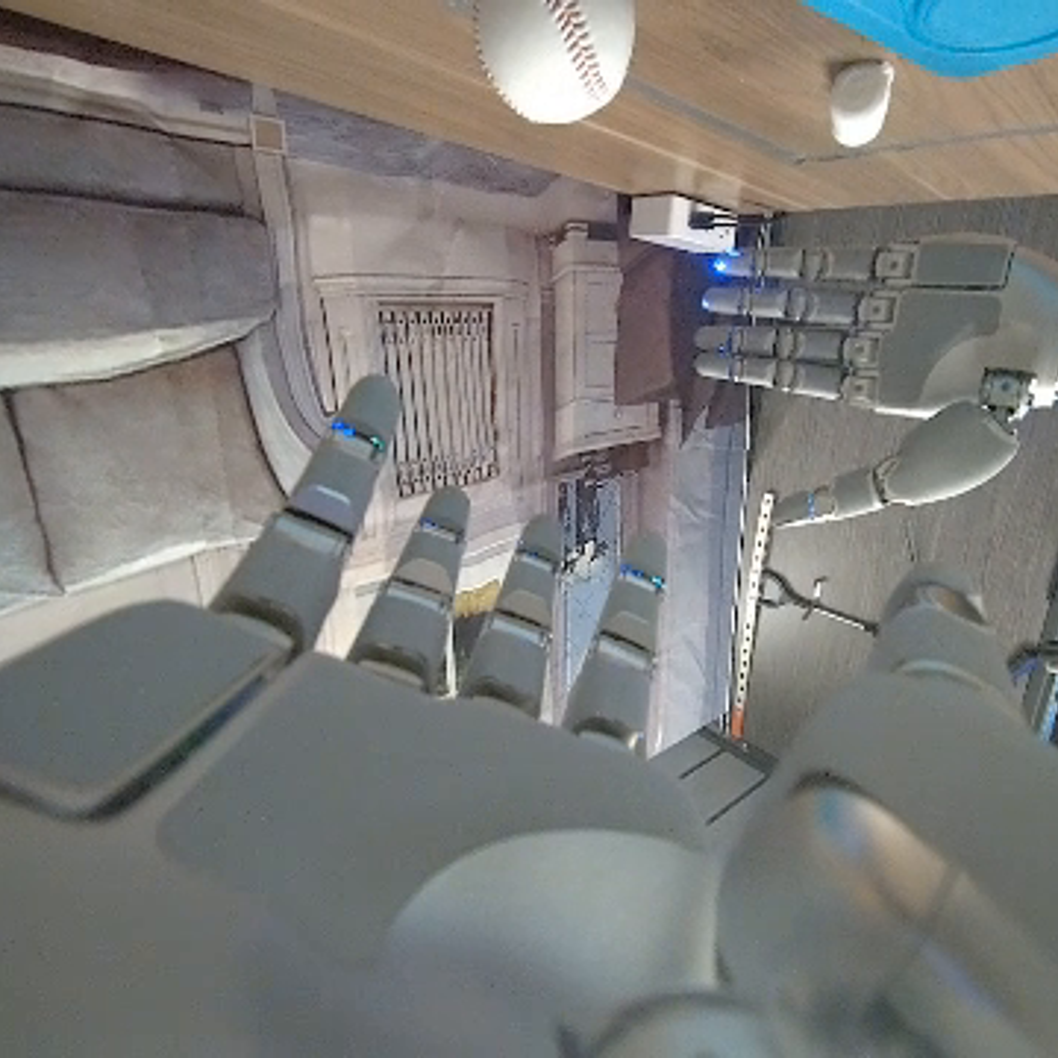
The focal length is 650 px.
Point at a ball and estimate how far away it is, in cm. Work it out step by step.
Pixel: (553, 42)
Opposite edges: (483, 61), (627, 61)
Size in pixels = 627 − 483 = 144 px
Actual size ≈ 6.1 cm
Depth = focal length × actual size / size in pixels = 650 × 6.1 / 144 = 27.5 cm
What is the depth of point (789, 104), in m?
0.45
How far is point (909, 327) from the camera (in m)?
0.30
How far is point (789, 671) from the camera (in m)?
1.57
